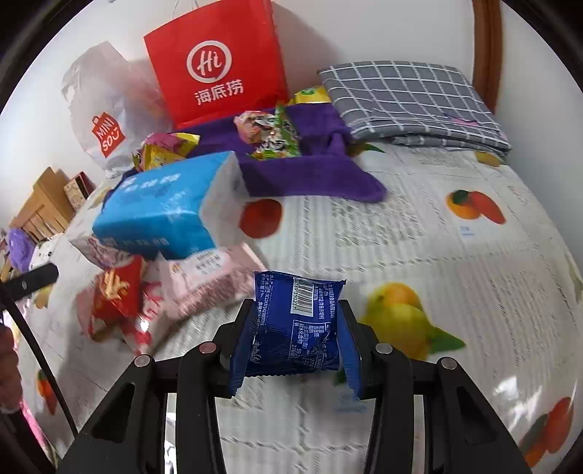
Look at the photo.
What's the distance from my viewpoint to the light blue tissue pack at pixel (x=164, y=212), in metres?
Maybe 0.142 m.

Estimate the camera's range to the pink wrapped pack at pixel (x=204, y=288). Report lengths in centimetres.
About 14.0 cm from the camera.

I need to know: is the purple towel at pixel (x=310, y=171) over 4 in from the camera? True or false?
true

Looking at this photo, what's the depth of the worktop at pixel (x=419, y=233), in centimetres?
The camera is 16.7 cm from the worktop at pixel (x=419, y=233).

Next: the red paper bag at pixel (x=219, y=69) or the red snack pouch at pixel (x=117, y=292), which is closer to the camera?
That's the red snack pouch.

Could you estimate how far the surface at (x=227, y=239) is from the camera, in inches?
7.0 in.

